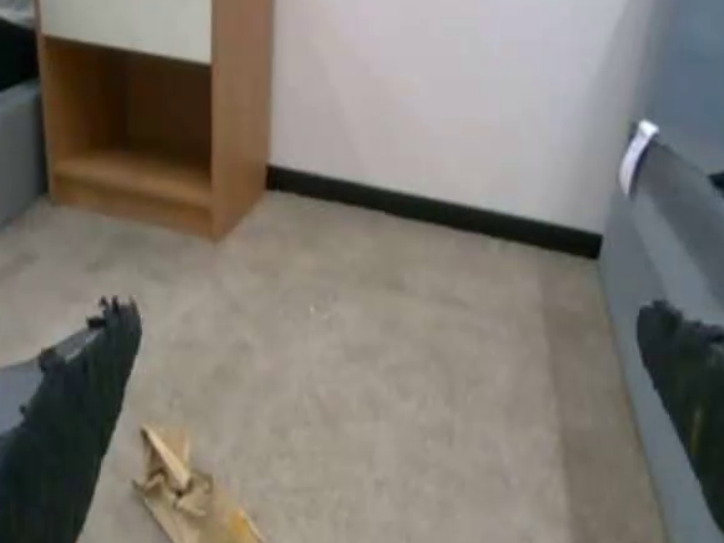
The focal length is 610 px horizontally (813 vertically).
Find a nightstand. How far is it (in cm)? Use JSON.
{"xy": [155, 21], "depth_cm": 116.3}
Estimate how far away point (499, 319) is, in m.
1.155
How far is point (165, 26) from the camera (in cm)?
116.4
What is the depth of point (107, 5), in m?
1.173
